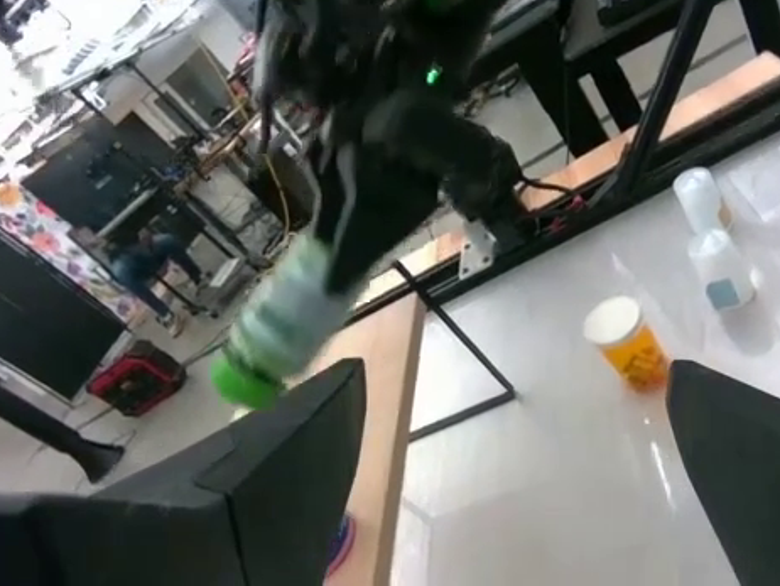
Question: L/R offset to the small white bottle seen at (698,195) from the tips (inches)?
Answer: 7.4 to the right

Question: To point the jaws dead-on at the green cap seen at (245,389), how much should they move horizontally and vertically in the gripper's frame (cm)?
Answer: 13.6 to the left, 10.3 down

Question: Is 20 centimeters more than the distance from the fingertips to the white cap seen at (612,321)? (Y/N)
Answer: N

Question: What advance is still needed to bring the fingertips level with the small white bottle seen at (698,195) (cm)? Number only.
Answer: 37.7

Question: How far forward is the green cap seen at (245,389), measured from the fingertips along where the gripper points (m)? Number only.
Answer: 0.171

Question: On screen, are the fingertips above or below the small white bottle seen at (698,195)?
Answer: below

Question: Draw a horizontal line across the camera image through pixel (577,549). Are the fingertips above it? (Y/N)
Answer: Y

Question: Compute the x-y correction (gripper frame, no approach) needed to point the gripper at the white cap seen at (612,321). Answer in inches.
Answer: 3.7 to the right, 4.2 down

